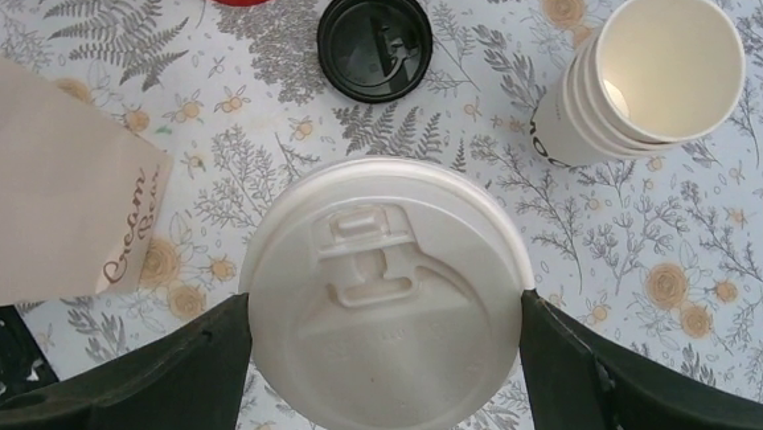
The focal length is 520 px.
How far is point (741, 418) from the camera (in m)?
0.07
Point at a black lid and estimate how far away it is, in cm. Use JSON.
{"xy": [374, 35], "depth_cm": 42.1}
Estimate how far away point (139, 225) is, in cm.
38.1
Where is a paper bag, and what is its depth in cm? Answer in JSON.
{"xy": [66, 187], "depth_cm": 28.3}
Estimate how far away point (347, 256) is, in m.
0.14
